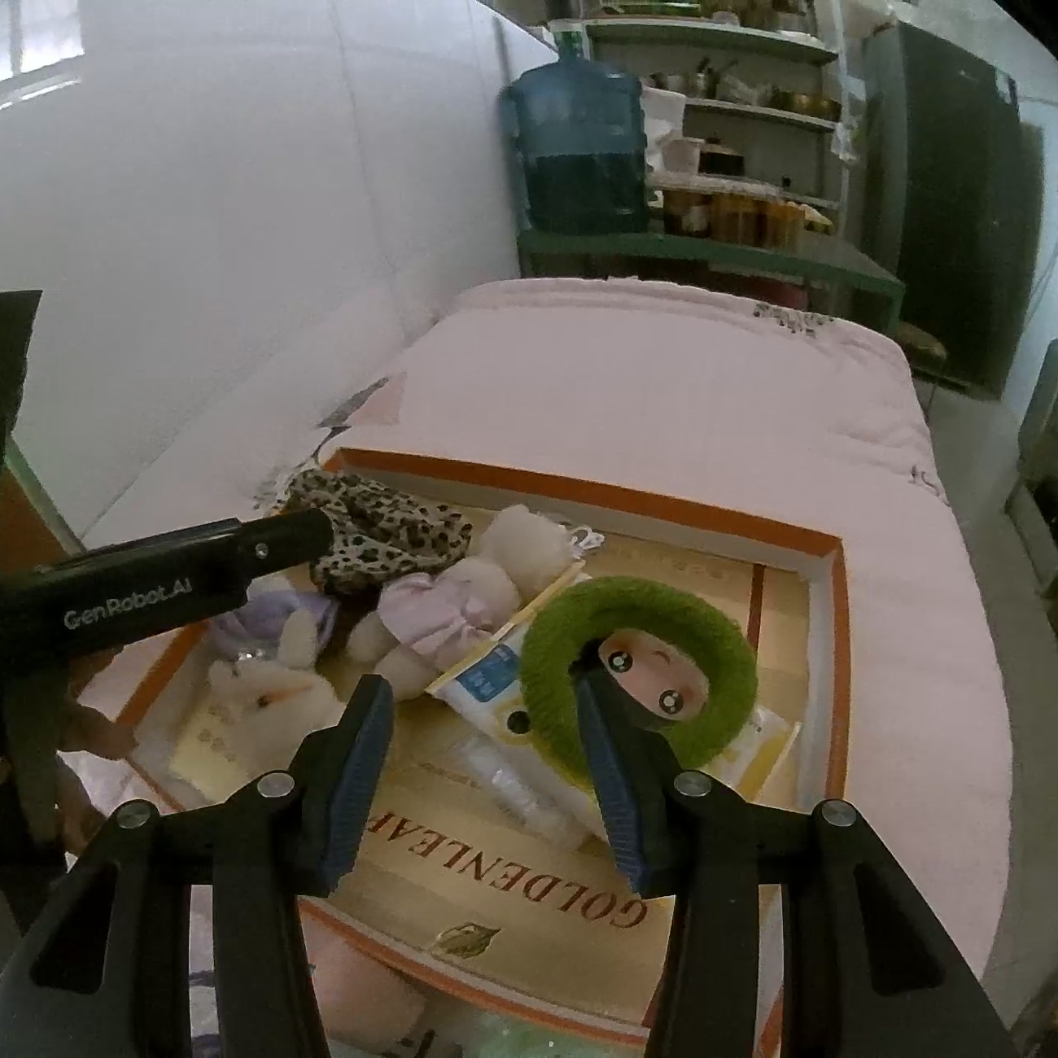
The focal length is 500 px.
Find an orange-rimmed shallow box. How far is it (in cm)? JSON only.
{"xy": [513, 924], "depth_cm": 14.6}
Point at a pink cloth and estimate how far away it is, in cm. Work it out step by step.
Position in the image: (441, 618)
Opposite edges: (407, 644), (463, 583)
Apparent size = √((463 − 407)² + (644 − 583)²) = 83 px
Real size ≈ 3.5 cm
Depth = focal length × real size ÷ apparent size = 500 × 3.5 ÷ 83 = 21.1 cm
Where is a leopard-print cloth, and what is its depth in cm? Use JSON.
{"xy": [391, 534], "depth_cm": 25.2}
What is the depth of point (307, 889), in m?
0.063
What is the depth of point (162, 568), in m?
0.102
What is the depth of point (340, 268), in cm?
43.2
